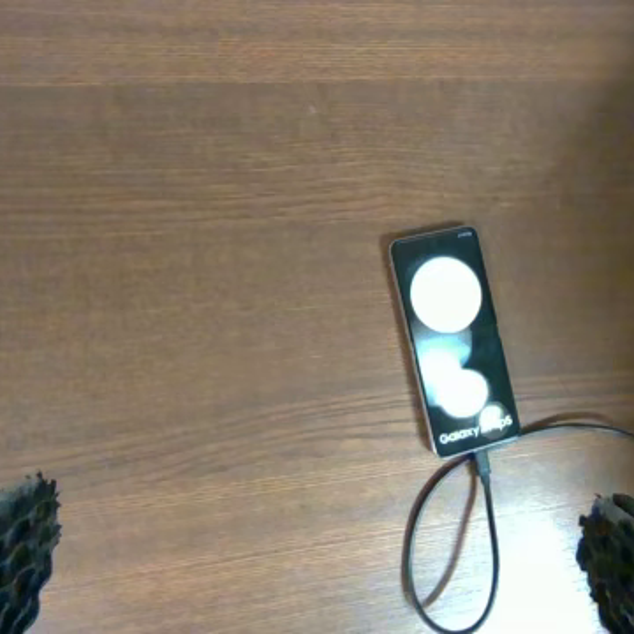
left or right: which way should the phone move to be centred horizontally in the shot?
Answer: left
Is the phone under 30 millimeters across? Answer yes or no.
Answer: no
